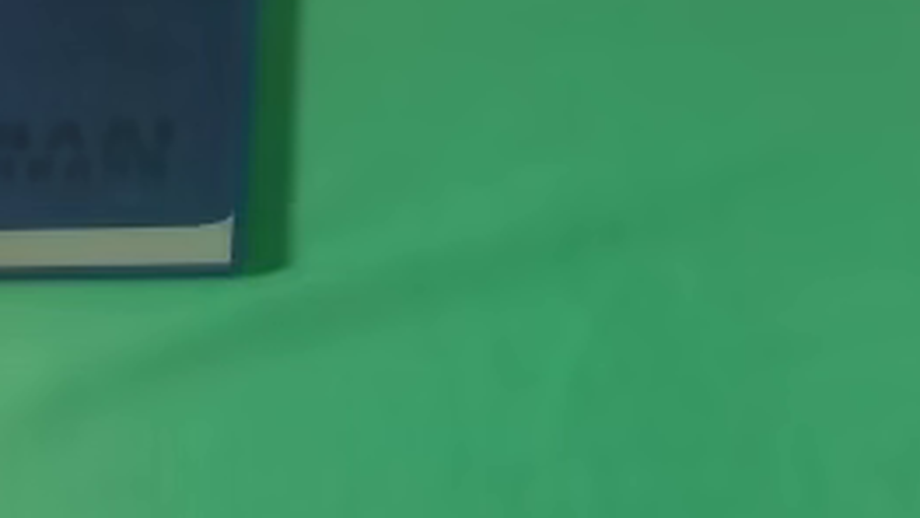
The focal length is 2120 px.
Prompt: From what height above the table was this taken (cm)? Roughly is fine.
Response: 36

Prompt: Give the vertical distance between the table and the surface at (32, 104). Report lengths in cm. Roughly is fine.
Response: 2

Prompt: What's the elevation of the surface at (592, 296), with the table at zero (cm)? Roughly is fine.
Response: 0

